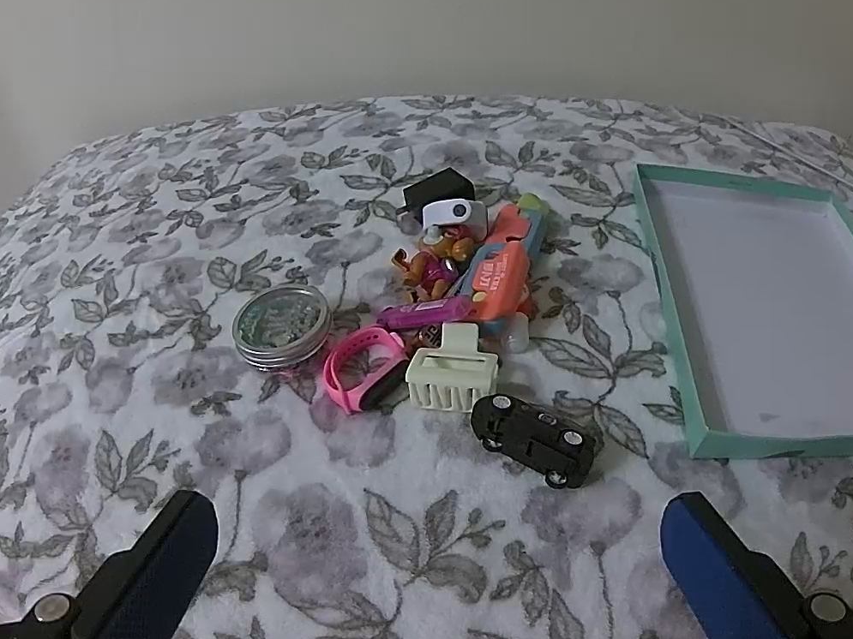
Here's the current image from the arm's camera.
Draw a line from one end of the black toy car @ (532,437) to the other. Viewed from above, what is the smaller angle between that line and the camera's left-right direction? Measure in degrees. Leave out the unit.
37
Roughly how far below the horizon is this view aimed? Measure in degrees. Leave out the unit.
45
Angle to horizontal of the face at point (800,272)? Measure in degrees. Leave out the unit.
0
